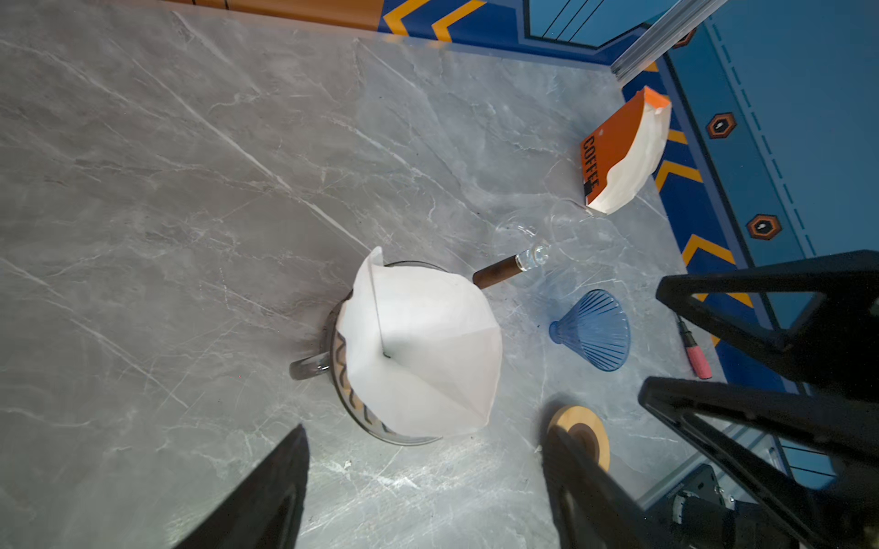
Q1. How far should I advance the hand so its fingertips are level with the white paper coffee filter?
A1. Roughly 12.5 cm.

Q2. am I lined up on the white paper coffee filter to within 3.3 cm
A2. No.

